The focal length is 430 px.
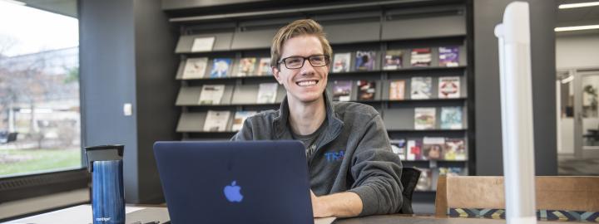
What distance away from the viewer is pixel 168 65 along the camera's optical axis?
4.67 m

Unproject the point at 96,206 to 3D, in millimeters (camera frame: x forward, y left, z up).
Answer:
(1023, 483, -224)

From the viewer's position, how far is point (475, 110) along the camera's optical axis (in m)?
3.88

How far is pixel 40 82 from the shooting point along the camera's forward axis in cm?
387

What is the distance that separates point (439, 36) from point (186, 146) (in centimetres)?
350

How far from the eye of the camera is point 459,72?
4.07 meters

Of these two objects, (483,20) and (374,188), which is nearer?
(374,188)

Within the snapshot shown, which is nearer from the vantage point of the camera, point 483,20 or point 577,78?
point 483,20

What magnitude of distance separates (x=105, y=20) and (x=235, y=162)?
4.06m

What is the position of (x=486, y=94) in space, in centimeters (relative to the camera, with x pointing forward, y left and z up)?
(382, -166, 16)

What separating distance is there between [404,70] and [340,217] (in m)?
3.30

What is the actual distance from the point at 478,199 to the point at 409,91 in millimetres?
2916

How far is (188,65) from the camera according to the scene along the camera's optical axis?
472 cm

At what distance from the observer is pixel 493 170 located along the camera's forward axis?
12.5ft

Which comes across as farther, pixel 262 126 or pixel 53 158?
pixel 53 158

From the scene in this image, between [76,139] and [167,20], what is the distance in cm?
155

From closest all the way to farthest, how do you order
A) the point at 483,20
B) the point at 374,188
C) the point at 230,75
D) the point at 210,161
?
1. the point at 210,161
2. the point at 374,188
3. the point at 483,20
4. the point at 230,75

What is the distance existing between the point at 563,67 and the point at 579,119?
74 cm

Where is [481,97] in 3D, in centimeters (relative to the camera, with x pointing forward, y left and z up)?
(383, -162, 13)

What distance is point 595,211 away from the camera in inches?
46.4

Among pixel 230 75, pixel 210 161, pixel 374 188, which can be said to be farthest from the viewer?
pixel 230 75

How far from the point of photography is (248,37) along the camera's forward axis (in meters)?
4.49

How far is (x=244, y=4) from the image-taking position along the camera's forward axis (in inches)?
175
